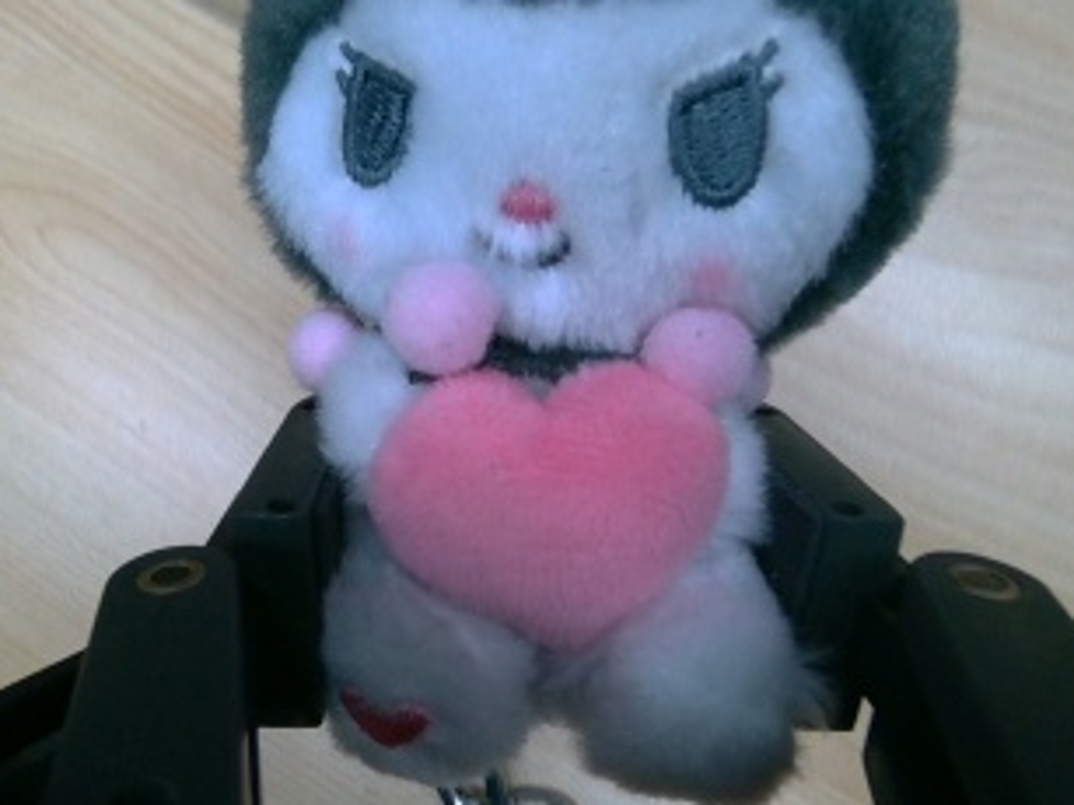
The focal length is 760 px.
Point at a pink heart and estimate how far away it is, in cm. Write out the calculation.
Pixel: (543, 498)
Edge pixels: (407, 413), (691, 556)
Size in pixels = √((691 − 407)² + (556 − 413)²) = 318 px
True size ≈ 2.9 cm
Depth = focal length × true size ÷ size in pixels = 760 × 2.9 ÷ 318 = 6.9 cm
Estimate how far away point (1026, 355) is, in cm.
19.6
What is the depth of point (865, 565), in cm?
7.2
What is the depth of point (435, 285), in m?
0.069
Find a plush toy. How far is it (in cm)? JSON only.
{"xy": [585, 187], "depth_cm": 6.6}
